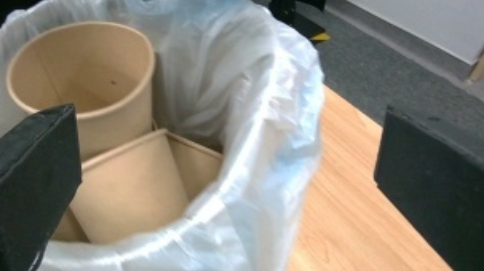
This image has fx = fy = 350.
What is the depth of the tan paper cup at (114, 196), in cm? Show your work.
Real span ≈ 6.0 cm
Edges: (75, 214), (176, 171)
Apparent span = √((176 − 75)² + (214 − 171)²) = 110 px
Distance = focal length × real span / apparent span = 350 × 6.0 / 110 = 19.1 cm
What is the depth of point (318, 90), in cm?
21.7
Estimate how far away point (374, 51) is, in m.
1.507
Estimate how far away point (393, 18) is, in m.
1.503
